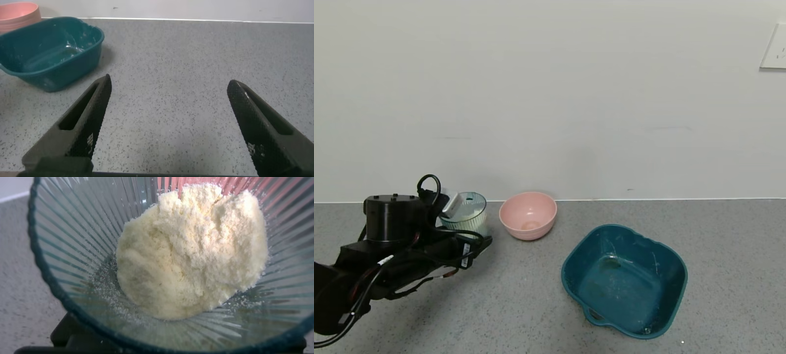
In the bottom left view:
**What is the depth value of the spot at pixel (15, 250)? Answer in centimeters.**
26.4

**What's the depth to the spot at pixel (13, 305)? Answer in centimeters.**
23.4

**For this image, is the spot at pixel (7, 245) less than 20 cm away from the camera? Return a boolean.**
false

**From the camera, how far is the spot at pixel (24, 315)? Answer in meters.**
0.228

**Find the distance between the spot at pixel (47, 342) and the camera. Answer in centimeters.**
21.4

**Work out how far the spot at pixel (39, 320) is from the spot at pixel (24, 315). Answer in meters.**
0.026

